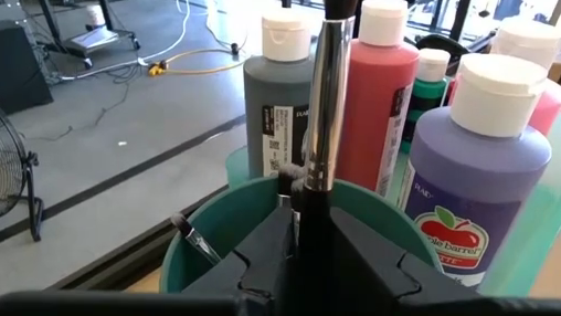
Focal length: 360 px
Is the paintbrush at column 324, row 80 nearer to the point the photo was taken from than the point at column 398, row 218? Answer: Yes.
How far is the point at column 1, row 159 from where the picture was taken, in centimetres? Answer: 127.3 centimetres.
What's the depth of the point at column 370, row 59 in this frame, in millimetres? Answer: 212 millimetres.
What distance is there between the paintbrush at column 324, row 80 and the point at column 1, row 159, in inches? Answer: 62.1 inches.
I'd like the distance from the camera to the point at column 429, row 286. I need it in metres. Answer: 0.061 metres.
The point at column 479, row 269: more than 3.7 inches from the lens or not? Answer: Yes.
